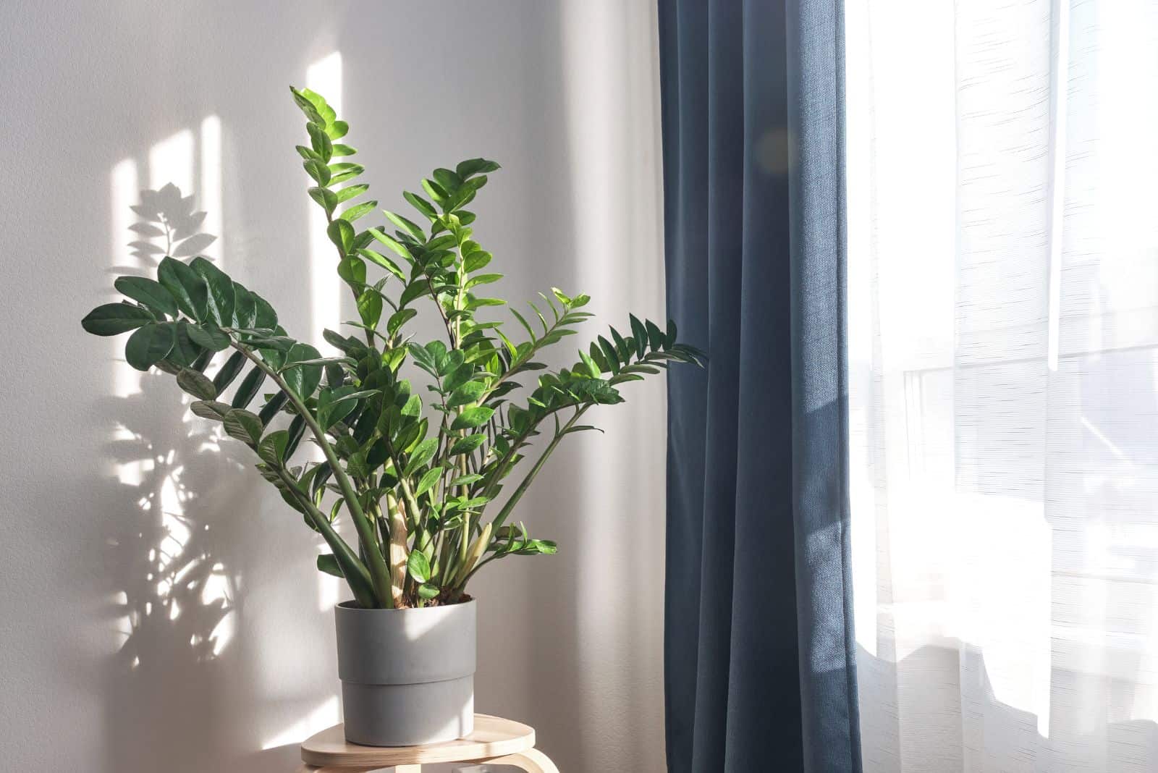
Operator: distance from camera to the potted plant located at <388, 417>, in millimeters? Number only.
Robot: 1628
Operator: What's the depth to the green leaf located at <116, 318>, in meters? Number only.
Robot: 1.391
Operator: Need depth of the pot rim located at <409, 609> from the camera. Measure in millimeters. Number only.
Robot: 1649
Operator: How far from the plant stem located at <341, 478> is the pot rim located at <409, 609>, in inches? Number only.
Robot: 7.7
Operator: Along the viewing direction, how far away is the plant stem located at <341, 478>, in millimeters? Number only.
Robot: 1613
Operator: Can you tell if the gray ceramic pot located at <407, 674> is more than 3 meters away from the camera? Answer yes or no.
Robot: no
